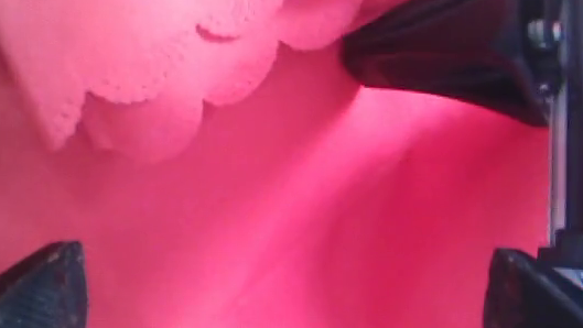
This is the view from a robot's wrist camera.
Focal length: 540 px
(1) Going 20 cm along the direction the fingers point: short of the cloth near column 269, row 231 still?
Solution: nope
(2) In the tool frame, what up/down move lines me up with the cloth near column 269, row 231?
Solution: down by 3.6 cm
